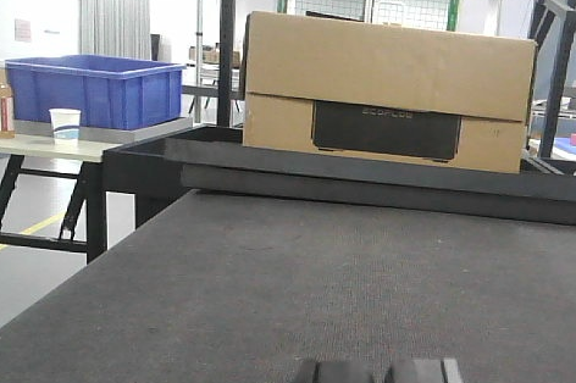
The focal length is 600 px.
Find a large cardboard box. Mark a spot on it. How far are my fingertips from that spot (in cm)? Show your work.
Where the fingertips would meet: at (366, 379), depth ≈ 12.0 cm
Large cardboard box: at (337, 87), depth ≈ 93.1 cm
Forward = object depth - fingertip depth = 93.1 - 12.0 = 81.1 cm
Right of the fingertips ≈ -4.4 cm
Down from the fingertips ≈ -25.0 cm
Straight-line distance = sqrt(forward^2 + right^2 + down^2) = sqrt(81.1^2 + (-4.4)^2 + (-25.0)^2) = 85.0 cm
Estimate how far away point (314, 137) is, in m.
0.950
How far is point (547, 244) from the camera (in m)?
0.852
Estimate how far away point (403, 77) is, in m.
0.929
